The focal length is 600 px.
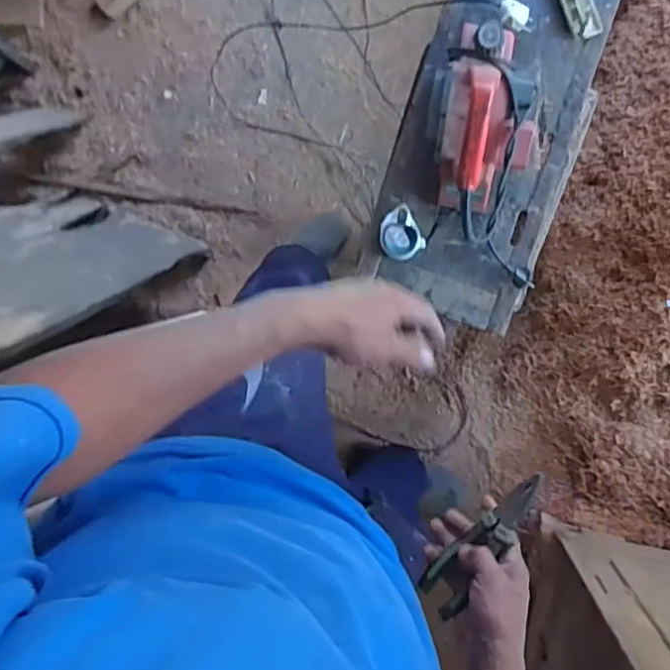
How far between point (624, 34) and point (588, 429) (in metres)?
0.868

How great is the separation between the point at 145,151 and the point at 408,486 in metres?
0.993

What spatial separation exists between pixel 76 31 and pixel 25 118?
0.264 metres

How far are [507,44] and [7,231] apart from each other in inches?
39.06

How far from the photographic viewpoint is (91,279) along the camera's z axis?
119.5cm

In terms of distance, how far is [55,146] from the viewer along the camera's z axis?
5.169 ft

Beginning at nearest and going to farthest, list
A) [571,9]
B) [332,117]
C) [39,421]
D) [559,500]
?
[39,421] < [571,9] < [559,500] < [332,117]

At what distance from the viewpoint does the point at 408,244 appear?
0.928m

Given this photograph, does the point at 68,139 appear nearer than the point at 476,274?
No

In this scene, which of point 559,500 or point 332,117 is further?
point 332,117

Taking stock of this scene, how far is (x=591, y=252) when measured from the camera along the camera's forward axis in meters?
1.236

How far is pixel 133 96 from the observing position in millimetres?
1558

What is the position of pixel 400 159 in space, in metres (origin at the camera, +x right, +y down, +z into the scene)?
(0.111, -0.278, 0.950)

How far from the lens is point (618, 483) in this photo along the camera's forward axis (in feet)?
4.037

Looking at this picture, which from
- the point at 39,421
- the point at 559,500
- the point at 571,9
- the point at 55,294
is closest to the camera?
the point at 39,421

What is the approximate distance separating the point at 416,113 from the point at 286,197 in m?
0.642

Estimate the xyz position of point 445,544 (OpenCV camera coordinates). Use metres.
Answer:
(0.121, 0.223, 0.627)

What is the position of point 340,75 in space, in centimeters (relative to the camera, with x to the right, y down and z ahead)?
(2.6, -61.4, 145.4)

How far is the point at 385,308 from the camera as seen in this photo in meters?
0.474

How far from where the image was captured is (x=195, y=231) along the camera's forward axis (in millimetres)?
1506

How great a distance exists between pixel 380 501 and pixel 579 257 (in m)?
0.670

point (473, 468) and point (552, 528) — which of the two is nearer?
point (552, 528)

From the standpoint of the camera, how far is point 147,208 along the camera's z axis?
1554 mm
